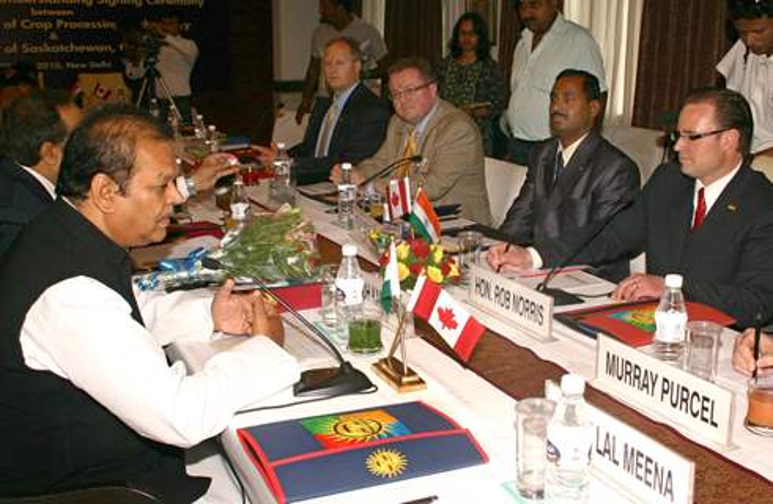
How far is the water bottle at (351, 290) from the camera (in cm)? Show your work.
Edge pixels: (343, 245), (346, 325)
True size across the view ≈ 18.5 cm
Apparent size = √((346 − 343)² + (325 − 245)²) = 80 px
Focal length ≈ 890 px
Depth = focal length × true size / apparent size = 890 × 18.5 / 80 = 205.8 cm
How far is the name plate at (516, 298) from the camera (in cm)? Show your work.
Edge pixels: (470, 283), (552, 321)
True size across the view ≈ 22.0 cm
Apparent size = √((552 − 470)² + (321 − 283)²) = 90 px
Depth = focal length × true size / apparent size = 890 × 22.0 / 90 = 217.6 cm
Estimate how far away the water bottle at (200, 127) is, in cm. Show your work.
Edge pixels: (199, 114), (201, 139)
True size across the view ≈ 16.0 cm
Apparent size = √((201 − 199)² + (139 − 114)²) = 25 px
Depth = focal length × true size / apparent size = 890 × 16.0 / 25 = 569.6 cm
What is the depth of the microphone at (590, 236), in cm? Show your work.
Edge pixels: (632, 199), (554, 301)
True size across the view ≈ 34.3 cm
Apparent size = √((632 − 554)² + (301 − 199)²) = 128 px
Depth = focal length × true size / apparent size = 890 × 34.3 / 128 = 238.5 cm
